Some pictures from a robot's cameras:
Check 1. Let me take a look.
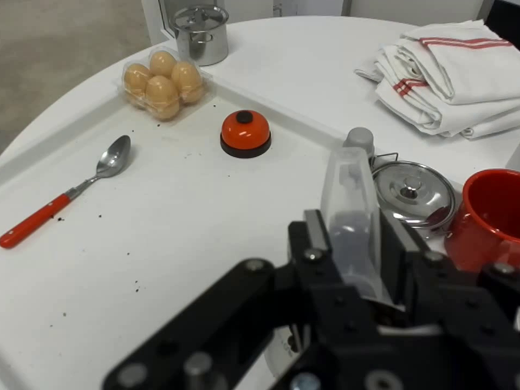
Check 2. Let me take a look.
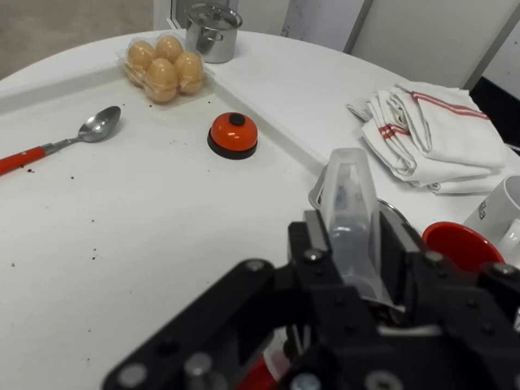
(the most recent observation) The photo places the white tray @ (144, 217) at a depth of 45.2 cm.
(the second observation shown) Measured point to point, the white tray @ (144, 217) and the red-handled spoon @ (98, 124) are 14.4 cm apart.
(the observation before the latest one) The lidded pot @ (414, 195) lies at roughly 42.8 cm from the camera.
